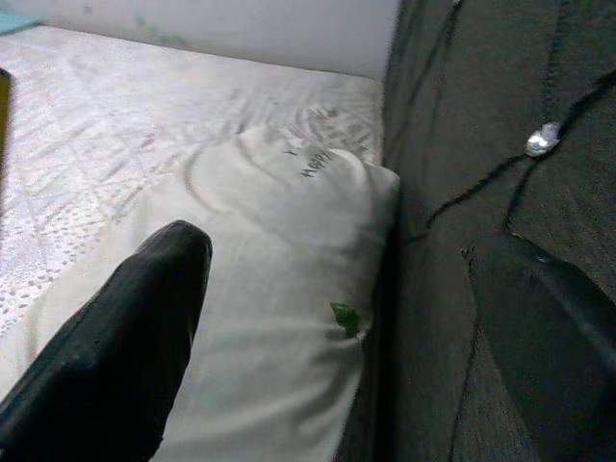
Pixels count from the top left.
[INFO] the spot at column 352, row 201 distance from lens: 47.7 centimeters
[INFO] the spot at column 81, row 375 z-depth: 5.3 centimeters
[INFO] lens-to-spot at column 320, row 78 distance: 116.7 centimeters
[INFO] the spot at column 353, row 198 observed depth: 48.1 centimeters
[INFO] the spot at column 417, row 90 or the spot at column 342, row 292 farther away: the spot at column 417, row 90
[INFO] the spot at column 61, row 63 camera distance: 108.4 centimeters
